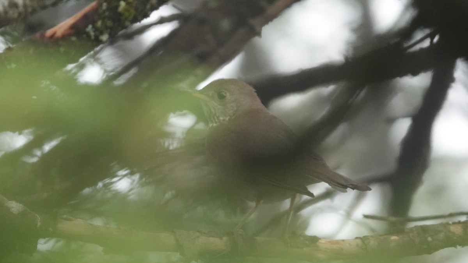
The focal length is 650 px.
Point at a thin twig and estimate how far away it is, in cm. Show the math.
Location: (147, 27)
Endpoints: (109, 41), (185, 14)
Span in pixels = √((185 - 109)² + (41 - 14)²) = 81 px
Physical span ≈ 7.7 cm
Distance from the camera = focal length · physical span / span in pixels = 650 · 7.7 / 81 = 61.8 cm
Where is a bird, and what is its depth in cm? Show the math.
Location: (260, 149)
Endpoints: (192, 91), (313, 195)
Span in pixels = √((313 - 192)² + (195 - 91)²) = 160 px
Physical span ≈ 12.9 cm
Distance from the camera = focal length · physical span / span in pixels = 650 · 12.9 / 160 = 52.4 cm
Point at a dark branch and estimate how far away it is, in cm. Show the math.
Location: (421, 133)
Endpoints: (394, 214), (449, 42)
Span in pixels = √((449 - 394)² + (214 - 42)²) = 181 px
Physical span ≈ 14.4 cm
Distance from the camera = focal length · physical span / span in pixels = 650 · 14.4 / 181 = 51.7 cm
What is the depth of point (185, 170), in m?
0.519
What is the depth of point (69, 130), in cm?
43.1
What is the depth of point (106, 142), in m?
0.427
